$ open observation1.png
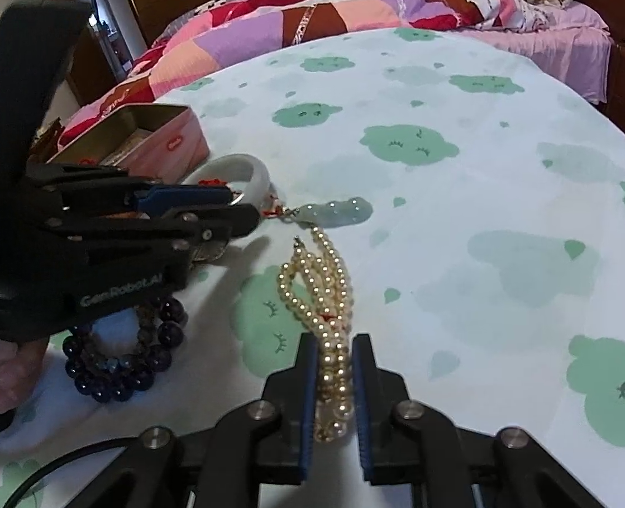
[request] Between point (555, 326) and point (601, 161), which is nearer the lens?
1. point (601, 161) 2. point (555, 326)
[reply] 2. point (555, 326)
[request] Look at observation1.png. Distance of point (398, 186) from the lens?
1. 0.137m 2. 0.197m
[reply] 2. 0.197m
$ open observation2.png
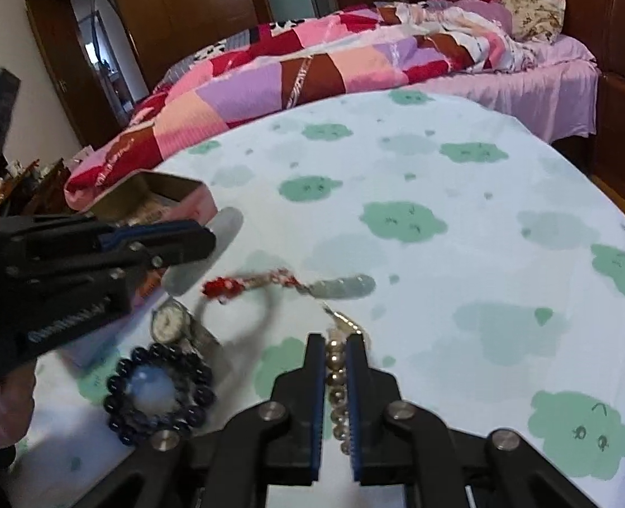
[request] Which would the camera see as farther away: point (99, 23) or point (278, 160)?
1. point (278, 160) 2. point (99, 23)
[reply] 2. point (99, 23)
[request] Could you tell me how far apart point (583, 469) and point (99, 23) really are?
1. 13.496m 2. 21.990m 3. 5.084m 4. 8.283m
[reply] 3. 5.084m
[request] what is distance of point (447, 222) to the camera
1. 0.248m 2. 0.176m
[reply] 1. 0.248m
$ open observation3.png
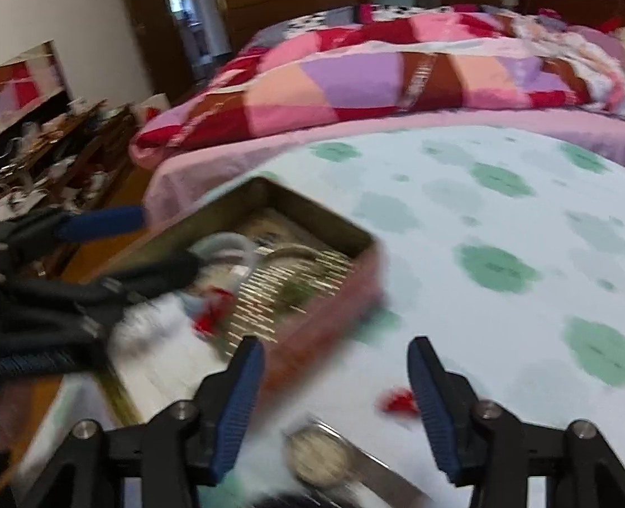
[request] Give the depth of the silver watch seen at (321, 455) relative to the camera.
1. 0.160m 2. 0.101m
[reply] 1. 0.160m
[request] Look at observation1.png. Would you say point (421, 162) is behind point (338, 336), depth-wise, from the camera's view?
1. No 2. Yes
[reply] 2. Yes
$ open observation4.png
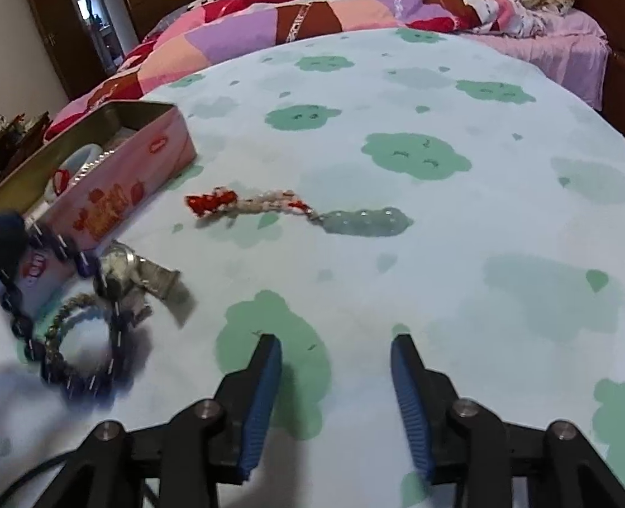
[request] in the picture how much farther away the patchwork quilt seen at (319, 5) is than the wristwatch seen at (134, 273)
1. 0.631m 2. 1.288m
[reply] 1. 0.631m
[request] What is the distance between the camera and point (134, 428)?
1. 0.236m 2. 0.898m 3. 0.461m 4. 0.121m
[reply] 4. 0.121m
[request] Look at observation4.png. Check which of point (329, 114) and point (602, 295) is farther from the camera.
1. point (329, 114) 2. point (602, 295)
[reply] 1. point (329, 114)
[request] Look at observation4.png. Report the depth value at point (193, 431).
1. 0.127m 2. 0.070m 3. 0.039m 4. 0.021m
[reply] 2. 0.070m
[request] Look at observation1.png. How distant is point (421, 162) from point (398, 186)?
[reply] 0.028m
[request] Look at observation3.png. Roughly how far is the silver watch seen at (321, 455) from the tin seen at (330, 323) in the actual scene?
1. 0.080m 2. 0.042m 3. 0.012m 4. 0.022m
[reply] 1. 0.080m
